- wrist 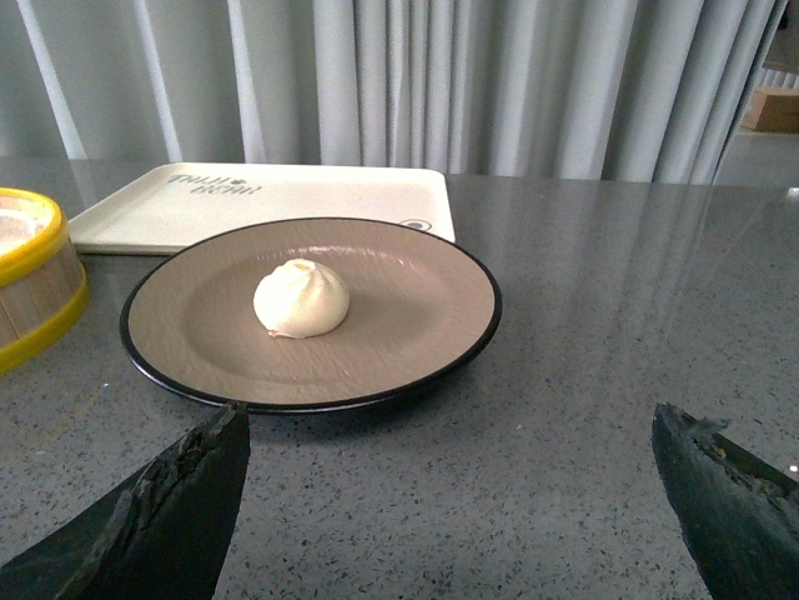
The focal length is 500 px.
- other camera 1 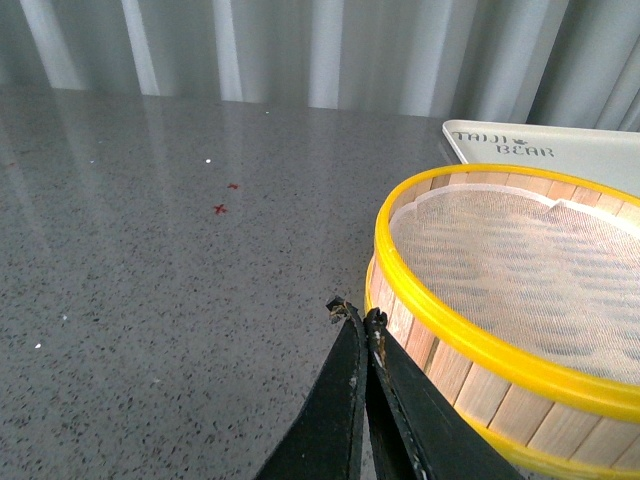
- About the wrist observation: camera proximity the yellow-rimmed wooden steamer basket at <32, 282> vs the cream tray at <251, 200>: The yellow-rimmed wooden steamer basket
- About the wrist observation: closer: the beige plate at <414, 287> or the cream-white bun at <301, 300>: The cream-white bun
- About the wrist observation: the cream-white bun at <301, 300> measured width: 5.7 cm
